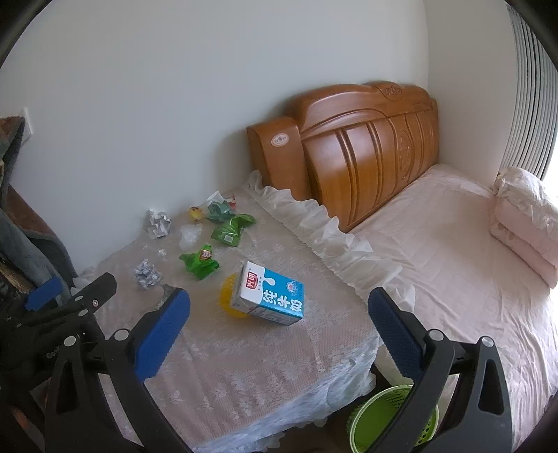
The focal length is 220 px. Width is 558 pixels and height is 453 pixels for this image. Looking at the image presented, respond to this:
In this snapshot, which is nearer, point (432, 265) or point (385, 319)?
point (385, 319)

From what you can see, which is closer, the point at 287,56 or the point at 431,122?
the point at 287,56

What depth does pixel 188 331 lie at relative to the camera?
1.105ft

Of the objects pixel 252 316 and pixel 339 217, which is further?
pixel 339 217

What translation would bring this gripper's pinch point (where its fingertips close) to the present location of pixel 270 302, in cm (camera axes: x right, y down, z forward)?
(-1.2, 6.5, 16.1)

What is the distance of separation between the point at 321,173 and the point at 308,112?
20.3cm

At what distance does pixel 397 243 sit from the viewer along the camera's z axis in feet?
2.65

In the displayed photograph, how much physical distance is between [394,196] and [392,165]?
0.698ft

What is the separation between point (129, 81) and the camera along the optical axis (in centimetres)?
35.9

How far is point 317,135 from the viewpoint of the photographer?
2.118ft

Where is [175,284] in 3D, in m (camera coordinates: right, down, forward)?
(-0.223, 0.120, 0.421)

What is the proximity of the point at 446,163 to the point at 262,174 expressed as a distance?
1.55 meters

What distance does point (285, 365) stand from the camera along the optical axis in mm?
278

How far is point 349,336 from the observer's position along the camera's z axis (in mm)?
294

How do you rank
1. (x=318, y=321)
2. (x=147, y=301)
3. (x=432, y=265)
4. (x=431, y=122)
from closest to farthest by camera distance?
(x=318, y=321), (x=147, y=301), (x=432, y=265), (x=431, y=122)

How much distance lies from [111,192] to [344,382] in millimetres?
769

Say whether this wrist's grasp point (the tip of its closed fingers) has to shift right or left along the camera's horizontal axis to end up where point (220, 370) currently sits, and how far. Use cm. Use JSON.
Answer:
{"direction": "left", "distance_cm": 9.2}

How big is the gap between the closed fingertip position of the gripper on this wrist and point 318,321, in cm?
23.3

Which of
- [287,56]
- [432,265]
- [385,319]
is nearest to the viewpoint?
[385,319]

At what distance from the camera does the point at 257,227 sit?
0.52 meters

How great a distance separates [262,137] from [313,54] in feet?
1.36

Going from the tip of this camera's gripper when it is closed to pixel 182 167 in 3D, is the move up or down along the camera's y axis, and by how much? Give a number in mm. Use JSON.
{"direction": "up", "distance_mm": 218}

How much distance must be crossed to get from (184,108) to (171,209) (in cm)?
30.8

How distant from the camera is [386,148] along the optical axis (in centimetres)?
81.9

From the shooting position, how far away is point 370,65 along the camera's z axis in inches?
28.20

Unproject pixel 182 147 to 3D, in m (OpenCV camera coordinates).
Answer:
(-0.272, -0.235, 0.541)

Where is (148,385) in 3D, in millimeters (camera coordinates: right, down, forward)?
(-230, 277, 253)
